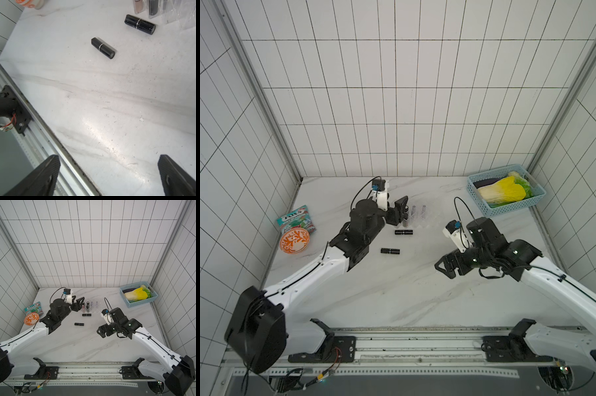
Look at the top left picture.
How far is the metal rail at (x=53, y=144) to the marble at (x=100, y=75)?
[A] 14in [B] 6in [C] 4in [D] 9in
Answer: D
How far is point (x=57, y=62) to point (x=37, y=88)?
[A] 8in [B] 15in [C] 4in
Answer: C
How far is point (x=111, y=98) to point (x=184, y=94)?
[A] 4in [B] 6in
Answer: B
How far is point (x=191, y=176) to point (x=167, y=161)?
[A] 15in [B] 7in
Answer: B
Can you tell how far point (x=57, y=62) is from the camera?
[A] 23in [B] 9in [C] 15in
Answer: C
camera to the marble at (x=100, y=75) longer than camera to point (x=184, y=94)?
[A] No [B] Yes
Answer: B
